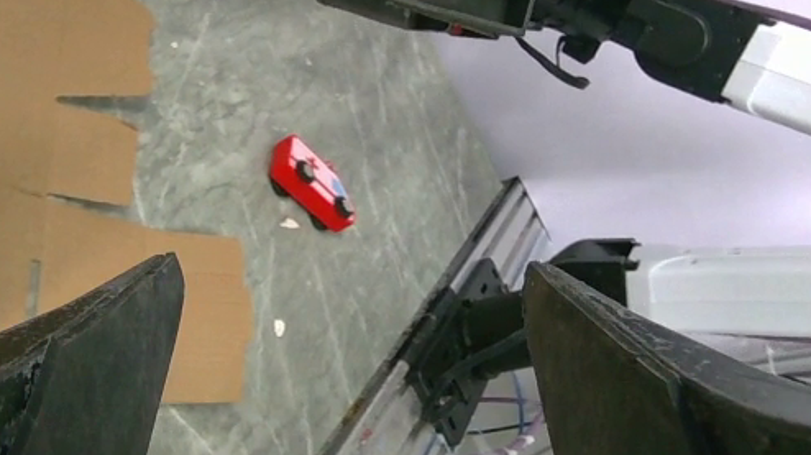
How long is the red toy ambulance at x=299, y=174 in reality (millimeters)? around 72 mm
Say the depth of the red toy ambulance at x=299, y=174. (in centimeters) around 41 cm
